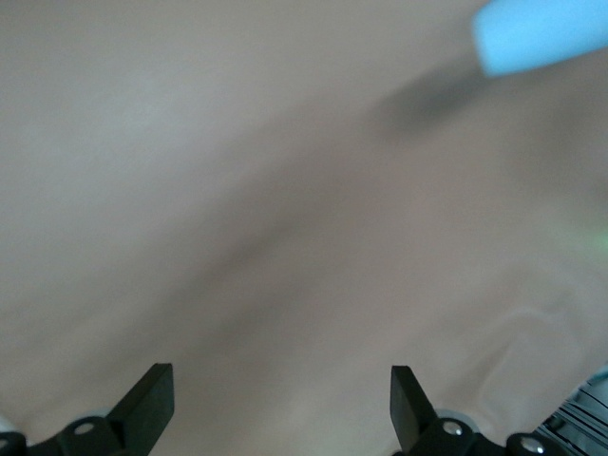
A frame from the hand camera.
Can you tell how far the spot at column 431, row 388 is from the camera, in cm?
about 68.0 centimeters

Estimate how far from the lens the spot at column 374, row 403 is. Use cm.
about 64.0 centimeters

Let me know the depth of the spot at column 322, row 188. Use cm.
about 54.5 centimeters

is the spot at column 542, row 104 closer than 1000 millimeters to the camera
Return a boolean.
true

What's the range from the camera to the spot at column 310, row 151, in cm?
about 53.0 centimeters

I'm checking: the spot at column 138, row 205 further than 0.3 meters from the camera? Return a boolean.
true

